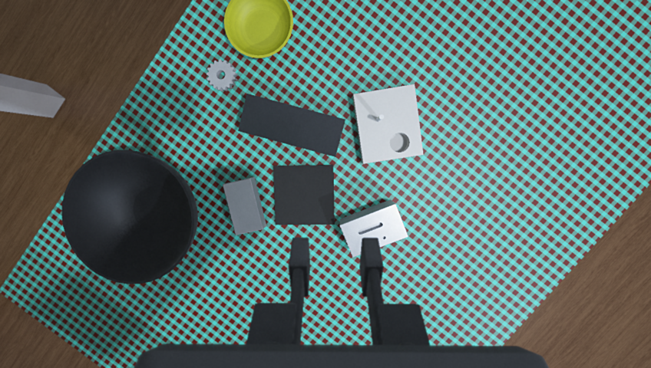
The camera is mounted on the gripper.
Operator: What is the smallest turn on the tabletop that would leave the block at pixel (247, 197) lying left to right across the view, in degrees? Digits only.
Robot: 77
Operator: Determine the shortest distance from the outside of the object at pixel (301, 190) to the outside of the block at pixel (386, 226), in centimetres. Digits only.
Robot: 0.7
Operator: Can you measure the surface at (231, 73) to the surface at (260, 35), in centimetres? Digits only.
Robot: 6.0
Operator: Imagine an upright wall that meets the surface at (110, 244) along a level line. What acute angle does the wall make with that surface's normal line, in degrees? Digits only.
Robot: 57
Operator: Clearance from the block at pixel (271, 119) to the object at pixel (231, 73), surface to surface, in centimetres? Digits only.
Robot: 3.0
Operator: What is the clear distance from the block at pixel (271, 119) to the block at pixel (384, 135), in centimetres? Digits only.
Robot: 1.5
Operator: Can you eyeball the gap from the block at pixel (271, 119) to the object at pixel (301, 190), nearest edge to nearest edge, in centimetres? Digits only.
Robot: 1.1
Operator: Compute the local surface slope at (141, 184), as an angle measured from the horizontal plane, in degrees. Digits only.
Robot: 14
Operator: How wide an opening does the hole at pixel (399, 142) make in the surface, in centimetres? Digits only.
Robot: 2.4
